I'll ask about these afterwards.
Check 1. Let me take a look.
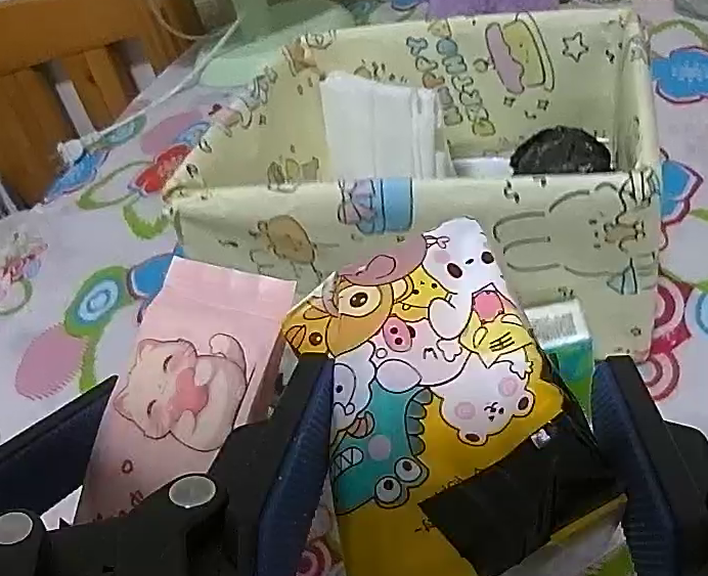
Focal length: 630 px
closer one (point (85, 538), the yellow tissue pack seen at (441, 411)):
point (85, 538)
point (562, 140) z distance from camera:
12 inches
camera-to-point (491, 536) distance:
4 inches
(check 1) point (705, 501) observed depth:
3 inches
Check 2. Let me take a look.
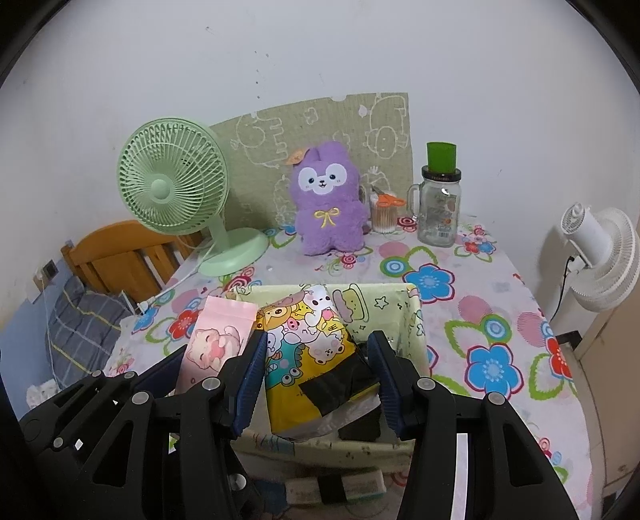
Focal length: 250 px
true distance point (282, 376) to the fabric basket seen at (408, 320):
6 inches
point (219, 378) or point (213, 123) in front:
point (219, 378)
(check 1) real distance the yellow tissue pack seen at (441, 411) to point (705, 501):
2 inches
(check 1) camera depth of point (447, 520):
4 inches
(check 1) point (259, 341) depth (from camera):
5 inches
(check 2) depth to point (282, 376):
4 inches
